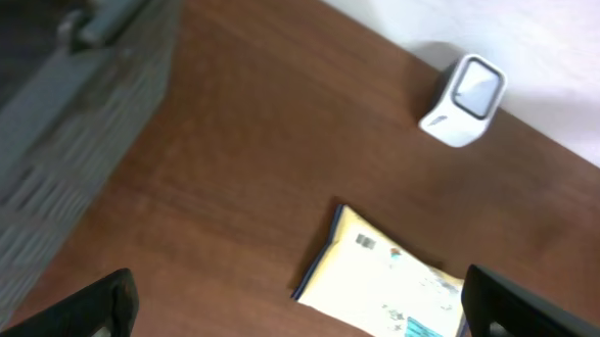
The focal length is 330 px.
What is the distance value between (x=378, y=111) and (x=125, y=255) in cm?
41.2

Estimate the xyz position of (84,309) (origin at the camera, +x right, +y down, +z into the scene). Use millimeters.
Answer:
(-48, 31, 73)

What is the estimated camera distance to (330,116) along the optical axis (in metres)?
0.508

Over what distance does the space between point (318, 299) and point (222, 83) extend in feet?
1.037

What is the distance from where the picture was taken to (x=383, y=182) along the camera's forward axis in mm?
506

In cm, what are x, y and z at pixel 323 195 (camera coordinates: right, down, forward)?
(3.3, 3.8, 46.8)

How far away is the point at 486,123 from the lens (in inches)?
20.36

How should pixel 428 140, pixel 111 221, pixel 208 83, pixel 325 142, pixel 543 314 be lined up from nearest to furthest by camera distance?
pixel 543 314
pixel 111 221
pixel 208 83
pixel 325 142
pixel 428 140

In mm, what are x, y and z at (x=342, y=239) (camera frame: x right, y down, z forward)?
(55, 91, 426)

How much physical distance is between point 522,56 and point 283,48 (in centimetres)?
39.0

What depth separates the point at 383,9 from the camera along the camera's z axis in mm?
551

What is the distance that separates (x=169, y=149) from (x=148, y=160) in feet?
0.091

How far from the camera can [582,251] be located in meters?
0.600

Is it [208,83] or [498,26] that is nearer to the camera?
[208,83]

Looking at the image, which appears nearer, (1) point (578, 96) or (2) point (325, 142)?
(2) point (325, 142)

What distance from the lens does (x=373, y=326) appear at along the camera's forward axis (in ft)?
1.332

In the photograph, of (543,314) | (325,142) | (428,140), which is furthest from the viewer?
(428,140)

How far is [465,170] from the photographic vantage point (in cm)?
56.5

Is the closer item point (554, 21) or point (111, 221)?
point (111, 221)

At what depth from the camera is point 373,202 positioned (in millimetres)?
490

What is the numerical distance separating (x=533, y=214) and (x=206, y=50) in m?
0.617

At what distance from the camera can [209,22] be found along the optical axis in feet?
1.600

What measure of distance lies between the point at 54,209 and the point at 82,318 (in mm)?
218
